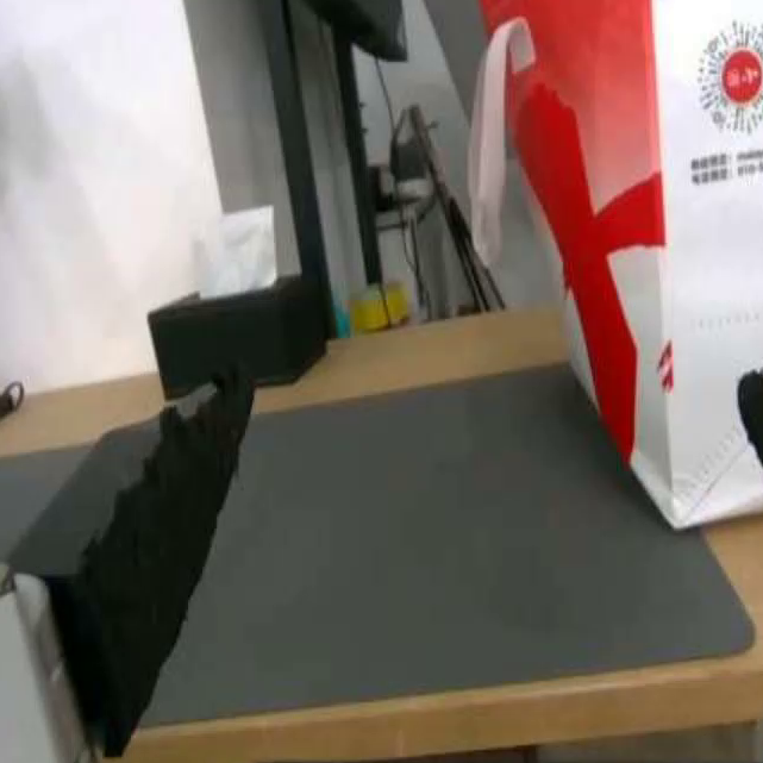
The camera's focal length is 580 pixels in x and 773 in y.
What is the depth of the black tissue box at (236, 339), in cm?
78.6
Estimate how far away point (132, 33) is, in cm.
86.4
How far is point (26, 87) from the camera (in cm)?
89.1
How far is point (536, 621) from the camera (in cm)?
32.8
